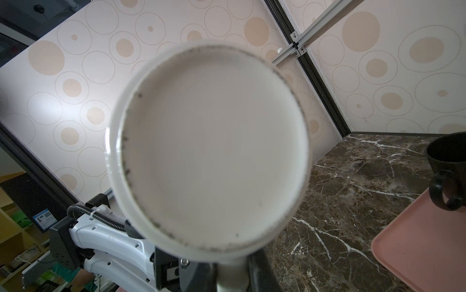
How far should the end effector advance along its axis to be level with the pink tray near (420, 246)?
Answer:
Approximately 11.5 cm.
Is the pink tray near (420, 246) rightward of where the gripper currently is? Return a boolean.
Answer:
true
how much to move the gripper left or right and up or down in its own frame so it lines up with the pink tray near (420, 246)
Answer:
Right by 33.3 cm; down by 19.3 cm.
